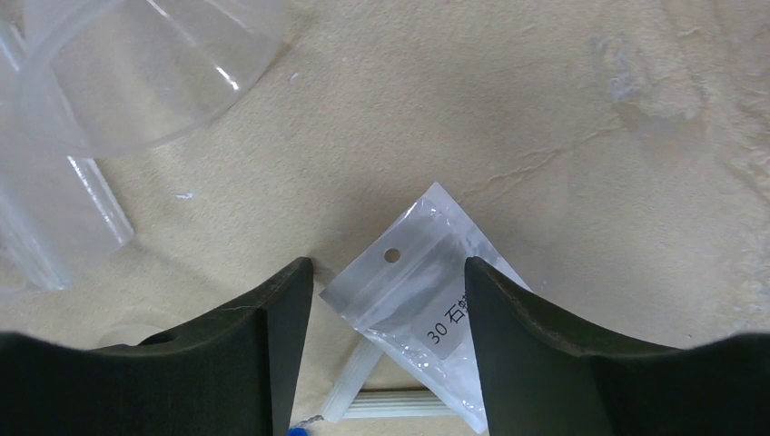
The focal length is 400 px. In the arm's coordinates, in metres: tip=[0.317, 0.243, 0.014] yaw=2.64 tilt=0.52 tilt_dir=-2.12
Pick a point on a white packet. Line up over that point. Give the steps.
White packet: pixel (397, 292)
Where the gripper would land: (388, 264)
Offset right in the image: about 0.003 m
Offset up in the image: about -0.011 m
Image right, in the arm's axes = (cos(yaw), sin(yaw)) = (cos(2.64), sin(2.64)) = (-0.877, 0.481)
Image up, in the arm's axes = (-sin(yaw), cos(yaw)) = (-0.481, -0.877)
Move = offset right * image right + offset up * image up = 0.003 * (-0.877, 0.481) + (-0.011) * (-0.481, -0.877) = (0.003, 0.011) m
Goal = tip + move = (0.317, 0.243) + (0.003, 0.011) = (0.320, 0.254) m
Distance to move = sqrt(0.003^2 + 0.011^2) = 0.011 m
Already lined up (within 0.02 m)? 0.011 < 0.02, so yes
